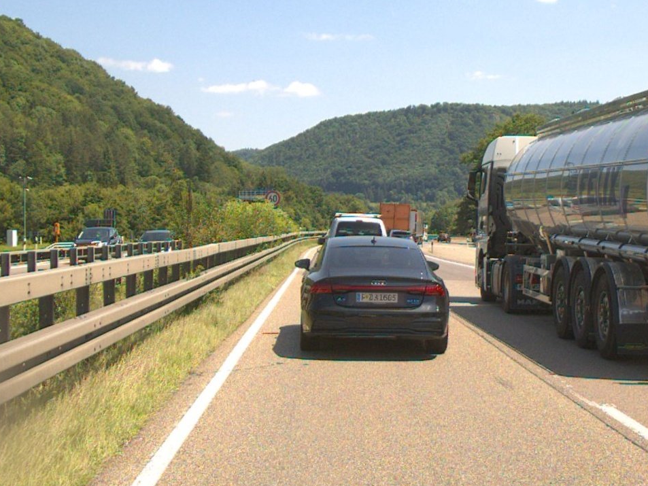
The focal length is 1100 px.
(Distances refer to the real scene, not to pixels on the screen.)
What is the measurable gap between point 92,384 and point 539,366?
5456 mm

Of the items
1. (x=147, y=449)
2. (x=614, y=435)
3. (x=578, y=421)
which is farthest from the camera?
(x=578, y=421)

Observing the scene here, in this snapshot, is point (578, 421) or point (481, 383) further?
point (481, 383)

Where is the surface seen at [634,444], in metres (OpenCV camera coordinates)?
(2.24, 1.38, 7.89)

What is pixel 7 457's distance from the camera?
6207 mm

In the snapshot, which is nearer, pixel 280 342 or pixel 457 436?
pixel 457 436

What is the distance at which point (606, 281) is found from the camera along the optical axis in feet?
45.7

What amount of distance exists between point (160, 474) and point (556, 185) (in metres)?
11.7

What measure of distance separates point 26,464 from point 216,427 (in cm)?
225

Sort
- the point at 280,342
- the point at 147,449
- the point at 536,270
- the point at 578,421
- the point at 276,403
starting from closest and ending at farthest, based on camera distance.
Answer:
the point at 147,449 → the point at 578,421 → the point at 276,403 → the point at 280,342 → the point at 536,270

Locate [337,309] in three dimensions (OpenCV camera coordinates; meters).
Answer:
(0.16, 0.74, 12.77)

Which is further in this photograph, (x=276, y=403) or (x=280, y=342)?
(x=280, y=342)

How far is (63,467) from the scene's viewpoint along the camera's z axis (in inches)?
258

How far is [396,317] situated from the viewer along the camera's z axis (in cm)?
1270

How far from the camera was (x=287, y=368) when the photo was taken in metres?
11.9

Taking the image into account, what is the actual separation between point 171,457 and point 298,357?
556 cm

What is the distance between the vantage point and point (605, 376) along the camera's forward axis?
37.9 feet

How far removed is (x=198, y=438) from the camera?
799cm

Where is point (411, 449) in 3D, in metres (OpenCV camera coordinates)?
(0.62, 1.39, 7.78)

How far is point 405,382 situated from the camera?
11.0 metres

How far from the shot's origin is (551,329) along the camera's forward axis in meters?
17.0

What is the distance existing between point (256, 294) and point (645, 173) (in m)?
12.0

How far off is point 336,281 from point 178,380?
275cm
